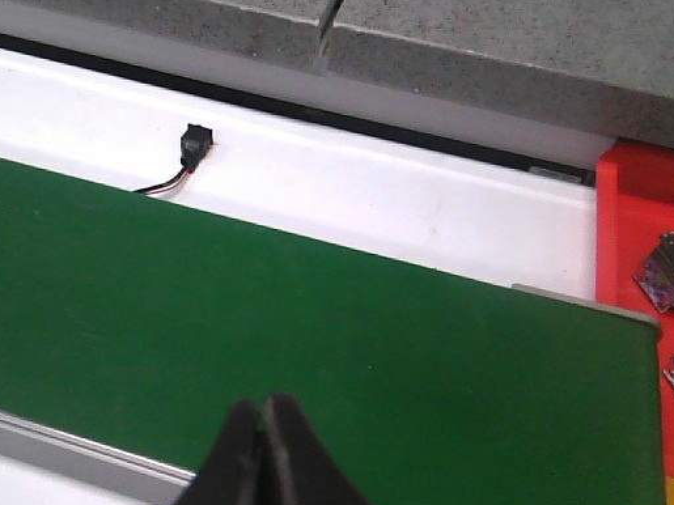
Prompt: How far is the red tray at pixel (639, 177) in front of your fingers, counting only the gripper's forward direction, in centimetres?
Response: Approx. 35.6 cm.

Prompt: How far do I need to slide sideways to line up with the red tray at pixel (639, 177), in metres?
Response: 0.271 m right.

